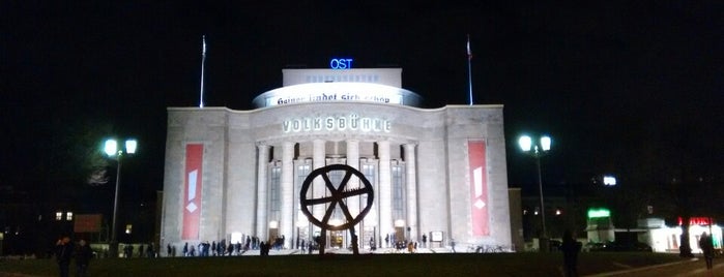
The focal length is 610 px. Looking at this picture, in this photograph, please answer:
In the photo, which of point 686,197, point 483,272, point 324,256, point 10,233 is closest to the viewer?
point 483,272

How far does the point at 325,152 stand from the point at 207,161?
1162cm

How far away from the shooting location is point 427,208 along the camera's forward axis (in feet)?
201

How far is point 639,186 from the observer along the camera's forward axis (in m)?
50.7

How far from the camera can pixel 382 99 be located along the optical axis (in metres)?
64.1

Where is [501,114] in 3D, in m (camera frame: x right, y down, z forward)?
(14.26, -2.48, 62.47)

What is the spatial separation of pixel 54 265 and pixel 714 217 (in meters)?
46.5

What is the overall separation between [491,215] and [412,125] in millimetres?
11772

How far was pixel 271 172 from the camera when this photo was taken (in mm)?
62594

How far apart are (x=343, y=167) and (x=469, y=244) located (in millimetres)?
30355

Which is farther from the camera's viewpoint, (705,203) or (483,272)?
(705,203)

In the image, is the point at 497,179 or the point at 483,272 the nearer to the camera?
the point at 483,272

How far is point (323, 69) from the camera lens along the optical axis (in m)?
67.0

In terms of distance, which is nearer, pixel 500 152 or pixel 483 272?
pixel 483 272

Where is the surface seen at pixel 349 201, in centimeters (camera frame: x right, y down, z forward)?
(-116, 584, 5703)

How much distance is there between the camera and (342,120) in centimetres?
5803

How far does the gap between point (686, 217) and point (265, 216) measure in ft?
122

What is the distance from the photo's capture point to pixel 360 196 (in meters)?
58.4

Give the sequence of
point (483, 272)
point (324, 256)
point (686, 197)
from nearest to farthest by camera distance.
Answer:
1. point (483, 272)
2. point (324, 256)
3. point (686, 197)

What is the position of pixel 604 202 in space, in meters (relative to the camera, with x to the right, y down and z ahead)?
(29.70, 7.81, 75.06)

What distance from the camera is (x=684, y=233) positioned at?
122ft

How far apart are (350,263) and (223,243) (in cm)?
3023

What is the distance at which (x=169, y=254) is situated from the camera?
55812mm
